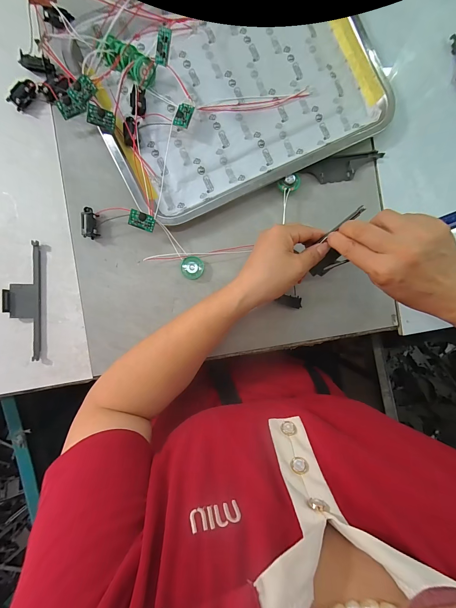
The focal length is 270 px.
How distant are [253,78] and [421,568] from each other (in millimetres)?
485

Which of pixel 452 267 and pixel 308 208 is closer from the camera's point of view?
pixel 452 267

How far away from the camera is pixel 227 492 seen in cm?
19.3

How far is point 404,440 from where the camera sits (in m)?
0.223

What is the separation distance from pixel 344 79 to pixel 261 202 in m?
0.200

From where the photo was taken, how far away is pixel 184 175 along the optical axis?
1.108 ft

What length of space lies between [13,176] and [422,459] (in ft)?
1.639

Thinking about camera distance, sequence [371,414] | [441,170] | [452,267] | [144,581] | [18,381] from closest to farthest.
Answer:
[144,581] → [452,267] → [371,414] → [18,381] → [441,170]

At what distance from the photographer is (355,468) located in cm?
20.6

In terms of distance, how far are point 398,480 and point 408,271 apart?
164mm

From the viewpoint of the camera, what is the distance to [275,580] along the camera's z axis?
0.139 m

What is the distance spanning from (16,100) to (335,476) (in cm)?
50.6

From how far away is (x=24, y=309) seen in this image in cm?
31.5

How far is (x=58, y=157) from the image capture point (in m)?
0.328

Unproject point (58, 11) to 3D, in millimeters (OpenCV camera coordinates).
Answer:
(-194, -334, 307)

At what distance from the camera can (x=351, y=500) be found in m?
0.191

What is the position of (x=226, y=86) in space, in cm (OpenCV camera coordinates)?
(-0.2, -27.7, 34.3)

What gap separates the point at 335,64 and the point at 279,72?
0.076 meters

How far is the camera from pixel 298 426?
24.7 cm

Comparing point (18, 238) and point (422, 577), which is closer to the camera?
point (422, 577)

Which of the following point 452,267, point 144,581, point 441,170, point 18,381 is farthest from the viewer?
point 441,170

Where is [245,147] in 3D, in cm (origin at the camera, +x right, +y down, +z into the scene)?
(2.2, -20.0, 34.4)
